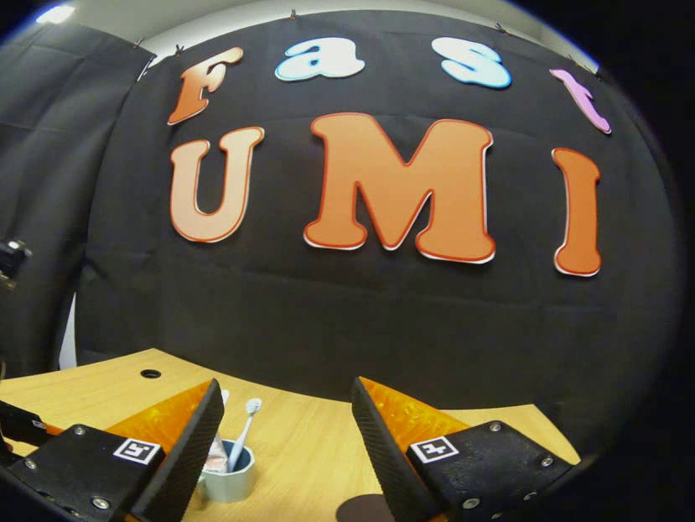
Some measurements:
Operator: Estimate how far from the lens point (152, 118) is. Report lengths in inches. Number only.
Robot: 24.5
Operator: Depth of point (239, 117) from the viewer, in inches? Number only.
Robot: 22.7
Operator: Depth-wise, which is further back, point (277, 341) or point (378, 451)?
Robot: point (277, 341)
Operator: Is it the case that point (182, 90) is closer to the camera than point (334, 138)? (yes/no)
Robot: no
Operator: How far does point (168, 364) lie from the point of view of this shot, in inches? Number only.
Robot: 22.0
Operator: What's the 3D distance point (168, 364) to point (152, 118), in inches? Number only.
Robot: 36.7
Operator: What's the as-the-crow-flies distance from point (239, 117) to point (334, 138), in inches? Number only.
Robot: 11.7
